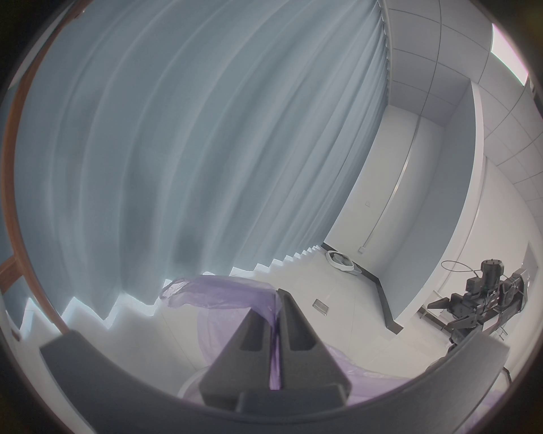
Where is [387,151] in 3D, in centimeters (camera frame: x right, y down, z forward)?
(169.6, -97.1, 166.8)

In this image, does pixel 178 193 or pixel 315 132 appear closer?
pixel 178 193

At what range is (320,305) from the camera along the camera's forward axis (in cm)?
89.6

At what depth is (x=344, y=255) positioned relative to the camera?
2008 mm

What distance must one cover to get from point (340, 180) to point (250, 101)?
1.148 meters

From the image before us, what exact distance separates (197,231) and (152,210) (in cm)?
19.3

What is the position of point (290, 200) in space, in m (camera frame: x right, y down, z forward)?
(0.106, -0.098, 0.816)

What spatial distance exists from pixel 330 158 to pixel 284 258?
85.3cm

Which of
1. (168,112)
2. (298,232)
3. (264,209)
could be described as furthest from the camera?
(298,232)

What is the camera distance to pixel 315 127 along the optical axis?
0.620 m

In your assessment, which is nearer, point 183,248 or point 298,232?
point 183,248

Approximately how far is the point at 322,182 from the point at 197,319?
106.7 centimetres

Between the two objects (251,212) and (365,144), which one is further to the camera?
(365,144)

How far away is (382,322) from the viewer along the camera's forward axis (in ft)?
2.919

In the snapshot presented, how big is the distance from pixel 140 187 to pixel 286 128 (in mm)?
544

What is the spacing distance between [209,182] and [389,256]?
2.373m

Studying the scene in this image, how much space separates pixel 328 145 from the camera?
0.791m

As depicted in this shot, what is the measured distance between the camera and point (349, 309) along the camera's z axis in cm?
95.6

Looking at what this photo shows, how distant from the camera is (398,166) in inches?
63.46

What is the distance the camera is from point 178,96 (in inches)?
8.92

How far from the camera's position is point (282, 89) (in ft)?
1.205

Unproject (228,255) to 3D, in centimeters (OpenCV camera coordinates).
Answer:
(-20.4, 18.2, 67.8)

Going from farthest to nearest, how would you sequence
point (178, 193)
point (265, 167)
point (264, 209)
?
point (264, 209)
point (265, 167)
point (178, 193)
